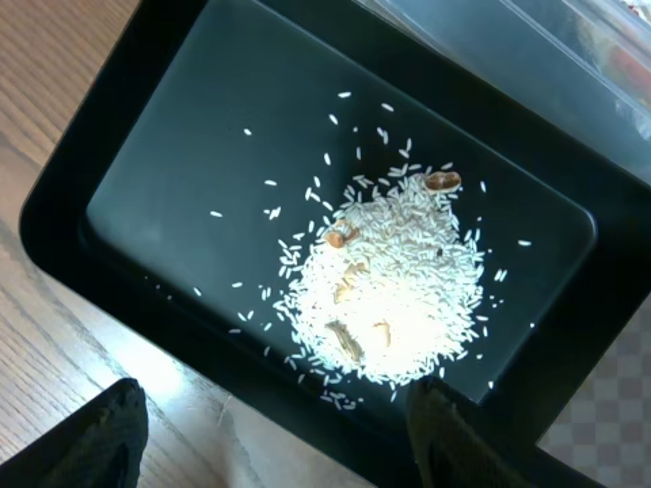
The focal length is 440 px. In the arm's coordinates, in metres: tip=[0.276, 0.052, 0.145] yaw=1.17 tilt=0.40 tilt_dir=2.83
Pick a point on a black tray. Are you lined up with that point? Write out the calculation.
Black tray: at (156, 161)
Spot straight below the gripper: (281, 290)
Offset right in the image ~ -0.071 m
Offset up in the image ~ 0.072 m
Image right, in the arm's axes = (cos(yaw), sin(yaw)) = (cos(1.17), sin(1.17)) = (0.390, 0.921)
Image up, in the arm's axes = (-sin(yaw), cos(yaw)) = (-0.921, 0.390)
Move = offset right * image right + offset up * image up = -0.071 * (0.390, 0.921) + 0.072 * (-0.921, 0.390) = (-0.094, -0.037) m
Goal = tip + move = (0.276, 0.052) + (-0.094, -0.037) = (0.182, 0.015) m
Length of the move = sqrt((-0.094)**2 + (-0.037)**2) = 0.101 m
Lined up (within 0.02 m)? 0.101 >= 0.02, so no
